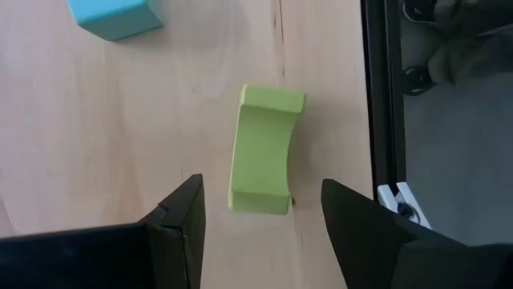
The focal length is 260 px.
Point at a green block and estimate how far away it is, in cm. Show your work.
Position in the image: (263, 151)
Endpoints: (257, 213), (274, 88)
Apparent span = sqrt((274 - 257)**2 + (213 - 88)**2) = 126 px
Real span ~ 5.8 cm
Distance from the camera = focal length * real span / apparent span = 260 * 5.8 / 126 = 12.0 cm
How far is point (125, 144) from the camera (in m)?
0.14
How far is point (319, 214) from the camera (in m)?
0.15
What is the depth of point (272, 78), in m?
0.14
